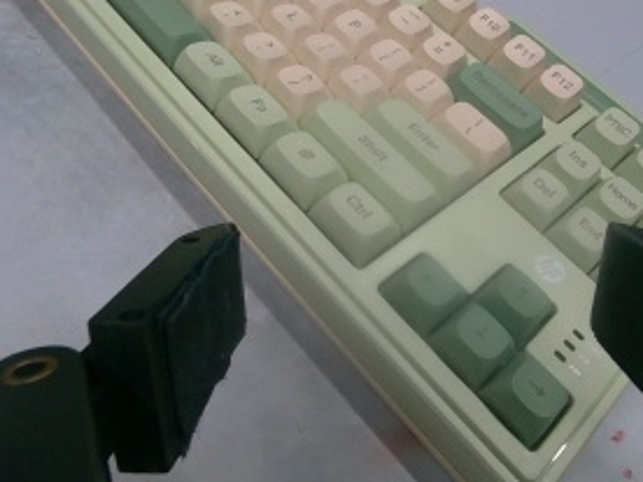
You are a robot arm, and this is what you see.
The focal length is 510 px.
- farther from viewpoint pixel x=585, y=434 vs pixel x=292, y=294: pixel x=292, y=294
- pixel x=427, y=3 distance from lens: 8 inches
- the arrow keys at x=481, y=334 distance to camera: 5 inches
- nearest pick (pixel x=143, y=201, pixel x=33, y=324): pixel x=33, y=324
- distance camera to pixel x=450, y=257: 6 inches
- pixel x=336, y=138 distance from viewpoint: 6 inches
